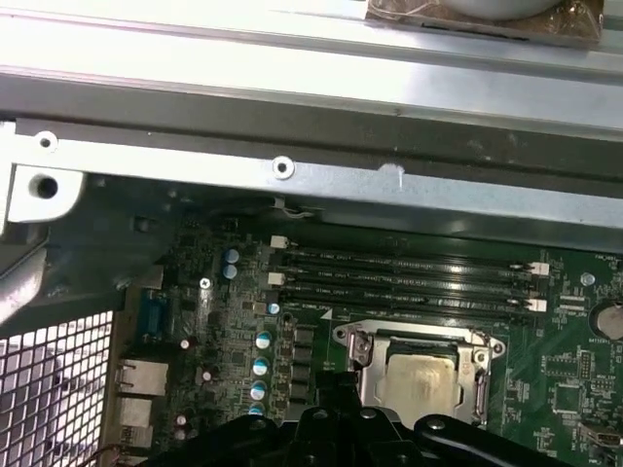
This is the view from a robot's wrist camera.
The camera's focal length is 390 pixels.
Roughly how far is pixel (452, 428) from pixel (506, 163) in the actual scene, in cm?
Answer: About 7.1 centimetres.
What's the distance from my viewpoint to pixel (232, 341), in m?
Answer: Close to 0.225 metres.
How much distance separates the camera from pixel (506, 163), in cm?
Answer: Around 8.1 centimetres.
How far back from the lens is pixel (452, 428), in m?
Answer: Maybe 0.104 metres.
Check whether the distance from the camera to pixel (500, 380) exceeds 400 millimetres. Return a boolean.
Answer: False
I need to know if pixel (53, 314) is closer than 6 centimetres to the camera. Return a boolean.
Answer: False
